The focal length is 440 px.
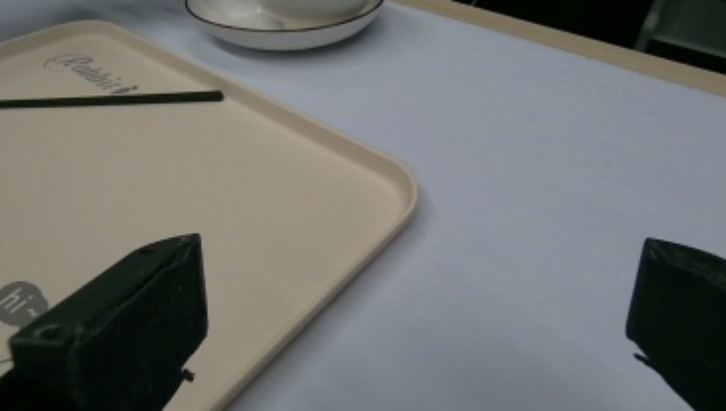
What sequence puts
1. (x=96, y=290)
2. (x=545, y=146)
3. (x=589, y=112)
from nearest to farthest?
(x=96, y=290) → (x=545, y=146) → (x=589, y=112)

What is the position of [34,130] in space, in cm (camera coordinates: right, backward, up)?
(-22.4, -30.0, 5.1)

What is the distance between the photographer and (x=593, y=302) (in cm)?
20.2

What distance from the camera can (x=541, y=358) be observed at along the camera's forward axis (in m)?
0.18

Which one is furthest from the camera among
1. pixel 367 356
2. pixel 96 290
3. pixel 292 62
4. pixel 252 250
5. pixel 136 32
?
pixel 136 32

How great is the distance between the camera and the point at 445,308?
0.20 m

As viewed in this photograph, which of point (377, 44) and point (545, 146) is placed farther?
point (377, 44)

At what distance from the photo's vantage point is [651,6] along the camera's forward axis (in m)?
1.25

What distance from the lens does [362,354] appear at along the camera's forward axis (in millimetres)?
187

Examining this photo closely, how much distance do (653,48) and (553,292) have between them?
137.2cm

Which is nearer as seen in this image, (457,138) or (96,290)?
(96,290)

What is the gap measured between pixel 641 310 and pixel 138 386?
0.295 ft

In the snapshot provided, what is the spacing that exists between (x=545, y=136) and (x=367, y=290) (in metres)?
0.17

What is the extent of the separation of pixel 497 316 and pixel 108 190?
0.746ft

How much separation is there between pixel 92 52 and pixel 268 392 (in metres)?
0.35

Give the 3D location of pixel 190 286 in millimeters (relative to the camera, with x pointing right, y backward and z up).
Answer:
(-32, -80, -15)

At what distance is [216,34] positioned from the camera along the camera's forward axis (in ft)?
1.21

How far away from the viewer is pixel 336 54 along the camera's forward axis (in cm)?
37.4

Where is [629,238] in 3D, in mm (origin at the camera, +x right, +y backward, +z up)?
(144, -229, -18)

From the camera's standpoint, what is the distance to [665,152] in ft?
0.91

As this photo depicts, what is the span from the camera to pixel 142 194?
0.25m

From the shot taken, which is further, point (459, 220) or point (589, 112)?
point (589, 112)

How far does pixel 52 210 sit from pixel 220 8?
254 millimetres
